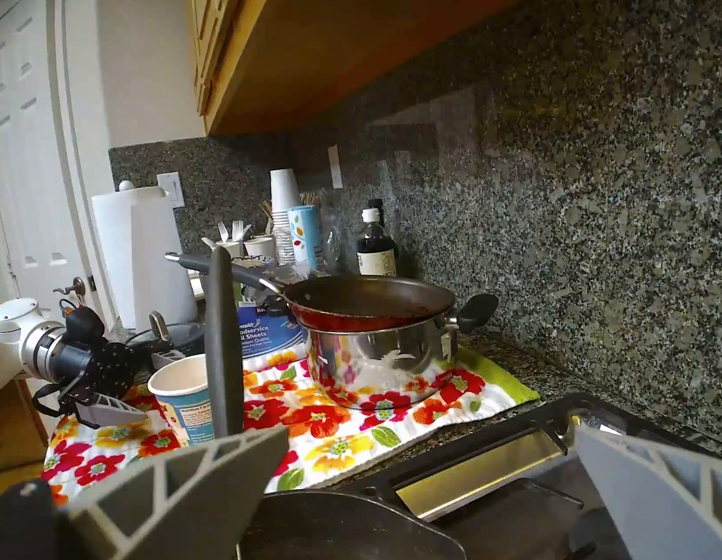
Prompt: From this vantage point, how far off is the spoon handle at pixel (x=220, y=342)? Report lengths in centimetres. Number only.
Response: 21.3

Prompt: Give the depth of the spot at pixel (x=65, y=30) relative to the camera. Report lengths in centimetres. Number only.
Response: 137.3

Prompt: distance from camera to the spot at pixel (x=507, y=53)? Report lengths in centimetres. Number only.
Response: 51.1

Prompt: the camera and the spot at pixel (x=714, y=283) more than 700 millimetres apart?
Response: No.

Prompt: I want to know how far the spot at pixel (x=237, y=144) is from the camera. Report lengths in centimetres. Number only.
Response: 152.6

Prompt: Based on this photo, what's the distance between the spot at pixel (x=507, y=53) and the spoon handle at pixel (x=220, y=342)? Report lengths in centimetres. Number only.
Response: 50.0

